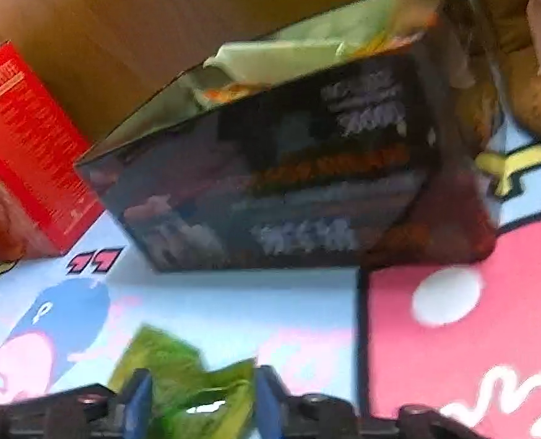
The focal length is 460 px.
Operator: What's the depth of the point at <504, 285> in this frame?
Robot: The camera is 14.6 centimeters from the point at <504, 285>.
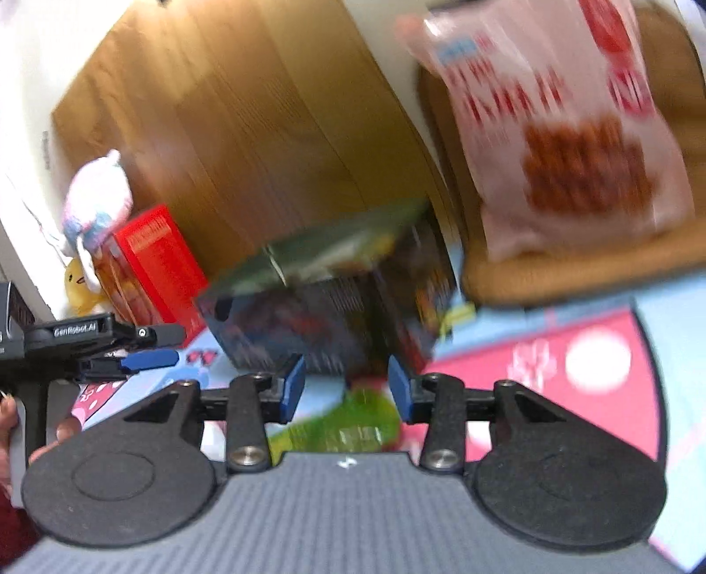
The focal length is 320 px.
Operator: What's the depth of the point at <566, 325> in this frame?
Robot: The camera is 17.0 centimeters from the point at <566, 325>.
